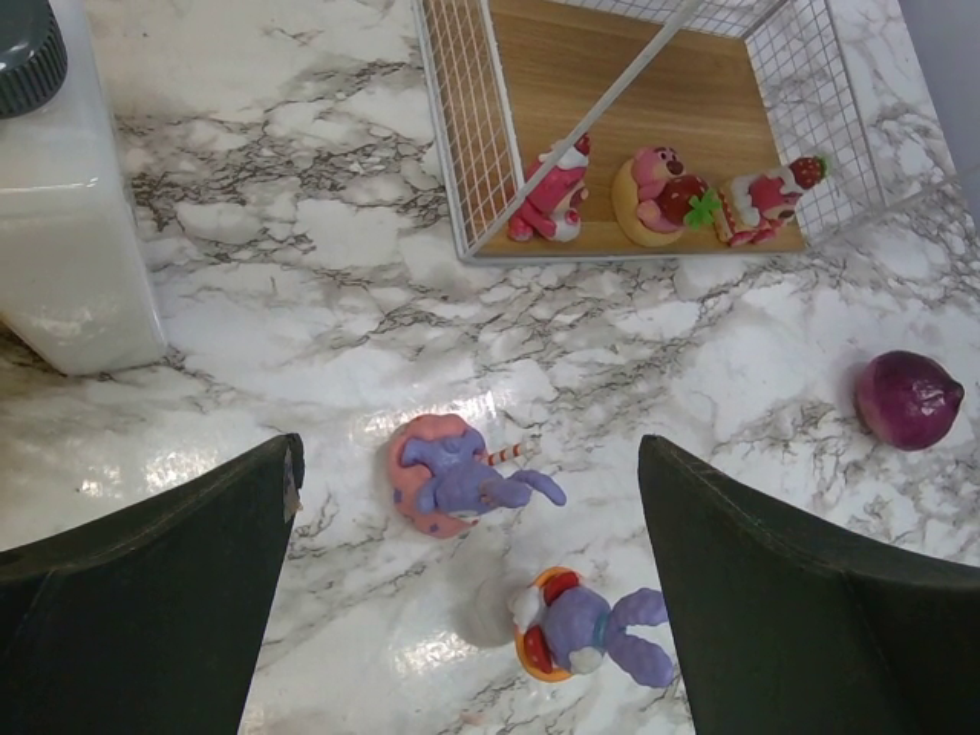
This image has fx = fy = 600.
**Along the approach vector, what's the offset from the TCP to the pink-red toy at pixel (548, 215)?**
213 mm from the fingertips.

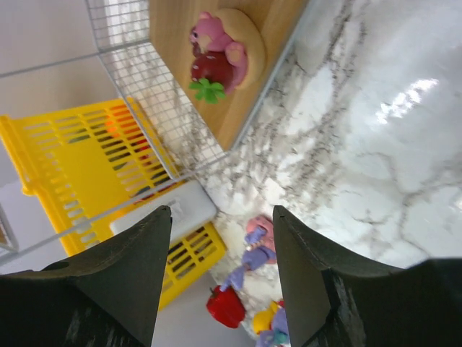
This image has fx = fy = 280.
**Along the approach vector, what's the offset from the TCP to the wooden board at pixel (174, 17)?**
237 mm from the fingertips.

